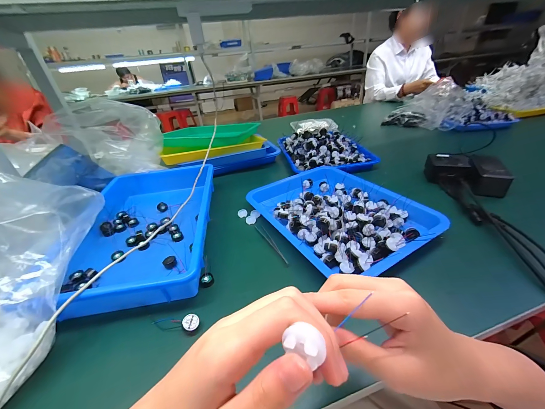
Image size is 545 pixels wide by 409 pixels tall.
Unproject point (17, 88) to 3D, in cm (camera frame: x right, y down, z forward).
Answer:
(-124.0, -56.5, 112.0)

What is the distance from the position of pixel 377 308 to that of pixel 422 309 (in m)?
0.029

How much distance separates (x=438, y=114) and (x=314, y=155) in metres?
0.614

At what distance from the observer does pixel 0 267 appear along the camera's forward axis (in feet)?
1.022

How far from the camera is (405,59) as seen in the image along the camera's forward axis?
144.6 centimetres

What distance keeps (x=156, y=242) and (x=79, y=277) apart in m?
0.125

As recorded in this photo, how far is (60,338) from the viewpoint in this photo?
1.016 feet

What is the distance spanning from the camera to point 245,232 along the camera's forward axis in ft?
1.520

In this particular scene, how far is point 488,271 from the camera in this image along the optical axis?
384mm

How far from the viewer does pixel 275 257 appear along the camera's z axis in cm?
39.6

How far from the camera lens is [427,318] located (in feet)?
0.487

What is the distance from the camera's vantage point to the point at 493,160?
21.10 inches

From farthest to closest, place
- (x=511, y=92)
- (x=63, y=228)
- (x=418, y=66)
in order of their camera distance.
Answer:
1. (x=418, y=66)
2. (x=511, y=92)
3. (x=63, y=228)

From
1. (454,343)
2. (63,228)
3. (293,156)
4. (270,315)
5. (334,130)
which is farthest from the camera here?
(334,130)

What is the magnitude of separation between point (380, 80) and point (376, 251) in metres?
1.479

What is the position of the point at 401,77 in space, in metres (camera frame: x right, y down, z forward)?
(0.846, -0.833, 1.511)

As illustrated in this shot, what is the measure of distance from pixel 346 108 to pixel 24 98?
1864mm

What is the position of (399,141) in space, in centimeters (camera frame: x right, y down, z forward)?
(56.8, -28.2, 103.2)

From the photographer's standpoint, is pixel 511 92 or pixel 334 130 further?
pixel 511 92

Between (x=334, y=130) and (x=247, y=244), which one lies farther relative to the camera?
(x=334, y=130)

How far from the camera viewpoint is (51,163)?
0.475 meters

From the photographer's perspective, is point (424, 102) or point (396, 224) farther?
point (424, 102)

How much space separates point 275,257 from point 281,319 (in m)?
0.285
